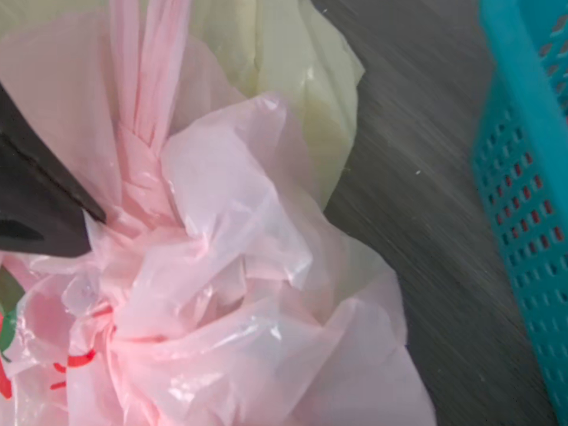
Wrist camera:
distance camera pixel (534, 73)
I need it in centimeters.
15.4

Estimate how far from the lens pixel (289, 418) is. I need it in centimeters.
9.0

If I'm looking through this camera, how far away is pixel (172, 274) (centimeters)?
9.8

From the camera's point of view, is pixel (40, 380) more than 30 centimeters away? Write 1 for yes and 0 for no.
0

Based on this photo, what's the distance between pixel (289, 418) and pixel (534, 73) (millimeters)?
139

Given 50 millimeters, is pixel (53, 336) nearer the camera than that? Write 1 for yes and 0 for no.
0

